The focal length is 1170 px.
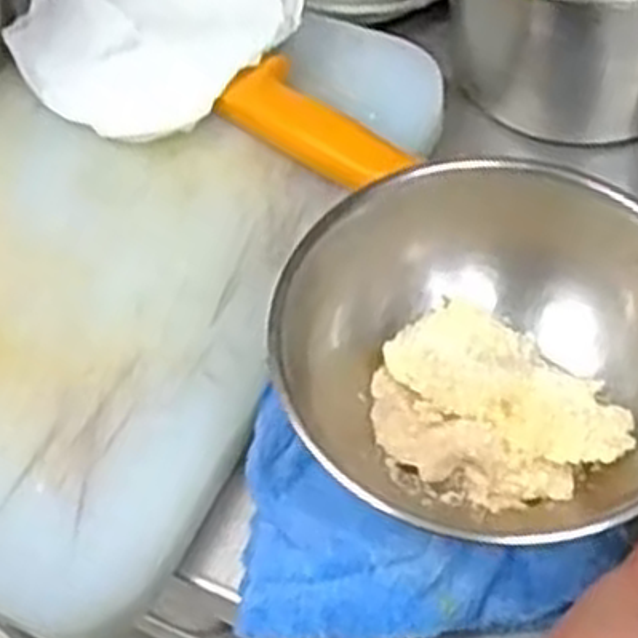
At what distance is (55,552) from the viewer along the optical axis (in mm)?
470

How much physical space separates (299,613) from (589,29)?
0.309 meters

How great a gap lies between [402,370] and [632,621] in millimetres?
168

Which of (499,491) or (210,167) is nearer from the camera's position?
(499,491)

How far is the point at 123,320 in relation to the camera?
530 millimetres

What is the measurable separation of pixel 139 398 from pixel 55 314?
0.062 metres

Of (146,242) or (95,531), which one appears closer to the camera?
(95,531)

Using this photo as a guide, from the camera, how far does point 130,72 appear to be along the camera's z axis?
58.0cm

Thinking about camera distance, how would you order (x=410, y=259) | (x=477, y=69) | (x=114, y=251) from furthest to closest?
1. (x=477, y=69)
2. (x=114, y=251)
3. (x=410, y=259)

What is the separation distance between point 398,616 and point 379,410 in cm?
8.6

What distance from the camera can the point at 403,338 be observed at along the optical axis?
493mm

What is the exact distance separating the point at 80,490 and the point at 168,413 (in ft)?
0.160

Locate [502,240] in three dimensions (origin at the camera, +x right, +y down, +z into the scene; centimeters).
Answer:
(7.2, -3.0, 45.6)

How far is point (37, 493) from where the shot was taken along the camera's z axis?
488mm

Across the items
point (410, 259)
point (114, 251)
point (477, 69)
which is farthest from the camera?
point (477, 69)

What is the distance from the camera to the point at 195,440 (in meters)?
0.498

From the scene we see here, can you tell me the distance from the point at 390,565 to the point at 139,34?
291 mm

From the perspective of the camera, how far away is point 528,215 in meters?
0.456

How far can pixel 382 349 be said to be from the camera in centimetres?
49.0

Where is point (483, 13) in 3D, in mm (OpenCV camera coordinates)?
(82, -150, 587)

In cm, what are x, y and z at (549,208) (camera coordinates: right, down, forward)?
(9.0, -4.3, 45.7)

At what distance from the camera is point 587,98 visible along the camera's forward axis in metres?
0.597
